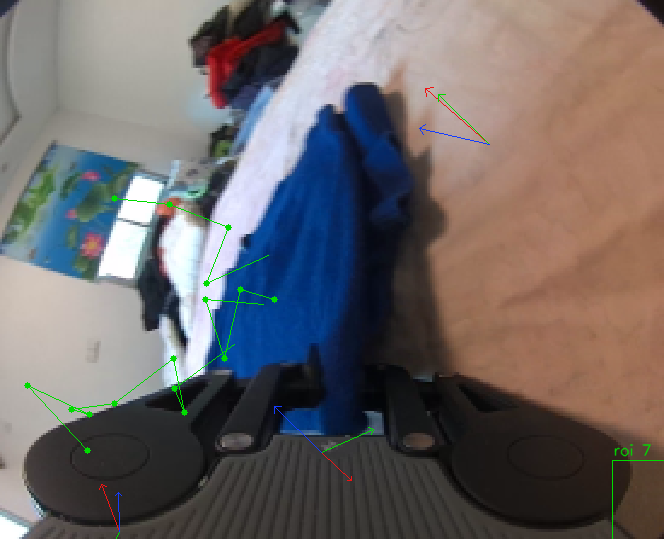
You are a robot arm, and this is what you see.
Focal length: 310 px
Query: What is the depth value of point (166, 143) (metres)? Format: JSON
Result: {"result_m": 2.66}
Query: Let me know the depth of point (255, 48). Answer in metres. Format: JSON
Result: {"result_m": 1.40}
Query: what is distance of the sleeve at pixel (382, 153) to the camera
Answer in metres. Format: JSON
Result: {"result_m": 0.15}
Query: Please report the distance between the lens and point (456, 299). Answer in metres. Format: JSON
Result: {"result_m": 0.12}
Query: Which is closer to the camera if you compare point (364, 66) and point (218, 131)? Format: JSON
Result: {"result": "point (364, 66)"}
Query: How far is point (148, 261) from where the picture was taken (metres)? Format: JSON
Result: {"result_m": 1.36}
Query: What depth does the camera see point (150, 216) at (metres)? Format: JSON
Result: {"result_m": 2.43}
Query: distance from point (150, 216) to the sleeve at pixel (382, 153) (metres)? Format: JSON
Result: {"result_m": 2.85}
